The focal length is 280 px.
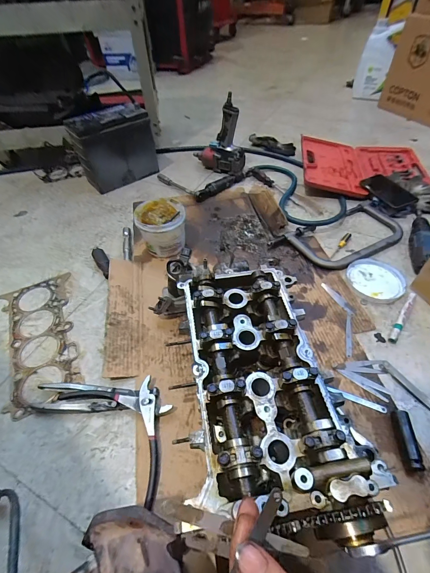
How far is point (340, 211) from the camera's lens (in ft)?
2.719

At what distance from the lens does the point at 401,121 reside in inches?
48.86

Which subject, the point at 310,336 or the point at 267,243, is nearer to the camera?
the point at 310,336

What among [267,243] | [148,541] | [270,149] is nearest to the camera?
[148,541]

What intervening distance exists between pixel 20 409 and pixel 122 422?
0.606ft

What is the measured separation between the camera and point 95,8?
0.753m

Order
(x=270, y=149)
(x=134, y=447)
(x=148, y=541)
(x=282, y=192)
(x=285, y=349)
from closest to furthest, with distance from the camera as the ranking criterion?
1. (x=148, y=541)
2. (x=285, y=349)
3. (x=134, y=447)
4. (x=282, y=192)
5. (x=270, y=149)

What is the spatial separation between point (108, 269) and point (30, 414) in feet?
1.054

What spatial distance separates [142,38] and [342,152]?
0.759 meters

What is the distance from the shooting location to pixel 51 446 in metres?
0.452

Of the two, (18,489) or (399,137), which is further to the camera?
(399,137)

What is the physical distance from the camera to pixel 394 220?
78.2cm

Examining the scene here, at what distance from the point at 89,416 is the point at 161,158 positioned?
0.976m

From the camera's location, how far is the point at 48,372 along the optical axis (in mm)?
532

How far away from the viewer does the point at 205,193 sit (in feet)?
2.877

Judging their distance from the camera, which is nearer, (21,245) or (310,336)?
(310,336)

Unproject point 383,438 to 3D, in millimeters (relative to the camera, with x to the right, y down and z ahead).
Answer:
(260, 235, 432)

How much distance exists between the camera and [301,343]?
1.346ft

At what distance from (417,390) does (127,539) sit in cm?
48.5

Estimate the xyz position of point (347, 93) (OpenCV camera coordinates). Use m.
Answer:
(0.743, -1.083, 1.568)

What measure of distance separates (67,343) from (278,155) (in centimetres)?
94.3

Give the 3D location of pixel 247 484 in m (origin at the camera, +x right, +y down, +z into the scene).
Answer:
(0.034, 0.205, 0.289)

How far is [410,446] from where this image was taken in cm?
40.3
